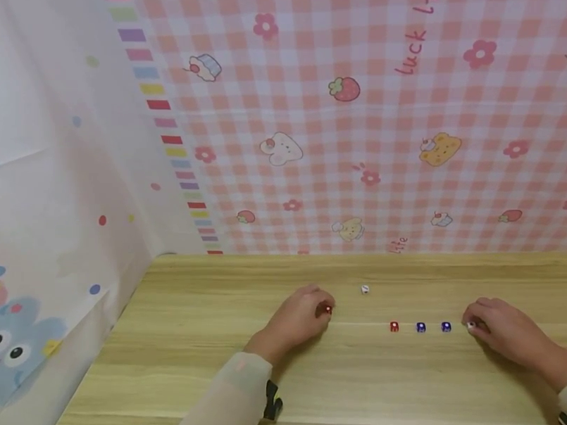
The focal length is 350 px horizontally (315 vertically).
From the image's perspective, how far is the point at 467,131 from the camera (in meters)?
0.509

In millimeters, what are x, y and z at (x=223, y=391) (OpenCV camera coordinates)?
(-72, 247, 461)

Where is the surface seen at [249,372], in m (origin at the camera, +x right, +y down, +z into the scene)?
(-0.043, 0.234, 0.486)

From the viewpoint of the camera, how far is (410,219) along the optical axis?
662 mm

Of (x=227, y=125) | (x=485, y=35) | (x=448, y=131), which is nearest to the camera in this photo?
(x=485, y=35)

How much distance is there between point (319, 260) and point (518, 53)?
0.546m

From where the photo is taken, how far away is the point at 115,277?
706mm

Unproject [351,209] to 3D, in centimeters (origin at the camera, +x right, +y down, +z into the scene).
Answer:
(13.2, -0.6, 67.2)

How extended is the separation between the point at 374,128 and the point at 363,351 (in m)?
0.408

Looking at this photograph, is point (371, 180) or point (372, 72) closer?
point (372, 72)

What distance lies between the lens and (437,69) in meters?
0.450

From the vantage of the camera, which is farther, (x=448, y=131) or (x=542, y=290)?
(x=542, y=290)

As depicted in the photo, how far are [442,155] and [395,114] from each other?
11.7 centimetres

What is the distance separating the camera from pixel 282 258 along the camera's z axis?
79.4 cm

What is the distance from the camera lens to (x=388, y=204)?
64.3 centimetres

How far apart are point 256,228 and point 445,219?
381 millimetres

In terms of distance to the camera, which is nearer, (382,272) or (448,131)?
(448,131)

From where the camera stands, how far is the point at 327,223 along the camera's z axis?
70.9 centimetres

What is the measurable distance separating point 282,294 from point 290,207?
195 millimetres

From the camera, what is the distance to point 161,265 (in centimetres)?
82.7

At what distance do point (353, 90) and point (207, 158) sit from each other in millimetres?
281

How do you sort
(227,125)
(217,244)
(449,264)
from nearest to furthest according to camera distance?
(227,125) → (449,264) → (217,244)

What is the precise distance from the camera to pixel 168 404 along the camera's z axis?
58.7cm
